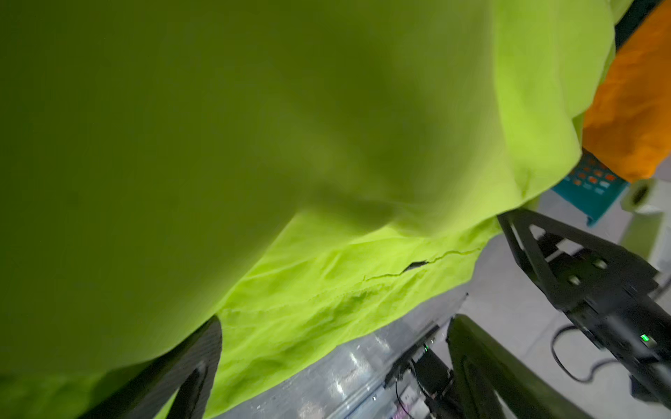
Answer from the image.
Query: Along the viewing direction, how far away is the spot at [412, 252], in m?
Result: Depth: 0.186 m.
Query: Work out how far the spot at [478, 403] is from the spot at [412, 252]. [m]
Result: About 0.113 m apart.
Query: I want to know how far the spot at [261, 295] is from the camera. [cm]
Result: 10.5 cm, roughly.
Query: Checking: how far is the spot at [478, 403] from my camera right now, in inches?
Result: Depth: 3.0 in.
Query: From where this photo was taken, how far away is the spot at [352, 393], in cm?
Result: Roughly 32.8 cm from the viewpoint.
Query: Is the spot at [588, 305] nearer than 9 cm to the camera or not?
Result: No.
